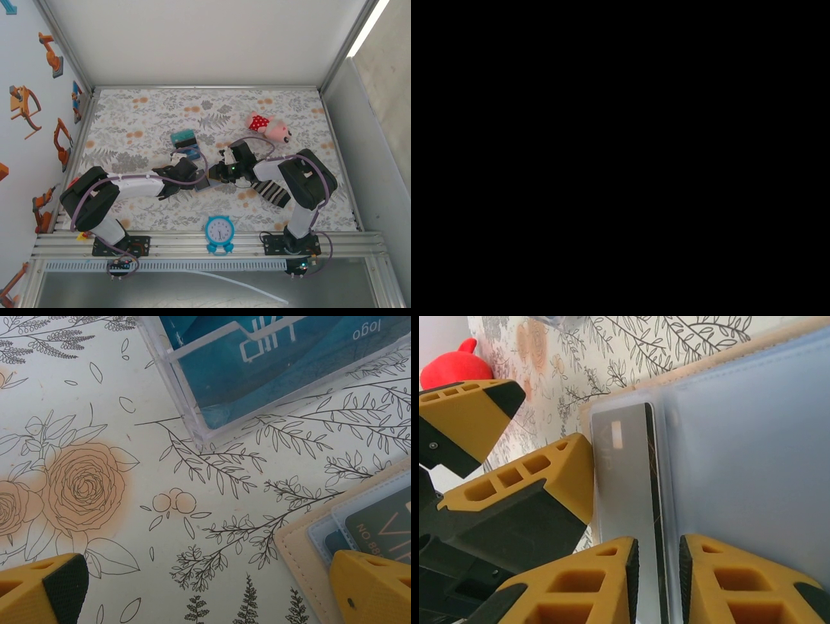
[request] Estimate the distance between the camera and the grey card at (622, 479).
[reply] around 5.1 inches
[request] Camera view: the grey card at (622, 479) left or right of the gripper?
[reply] left
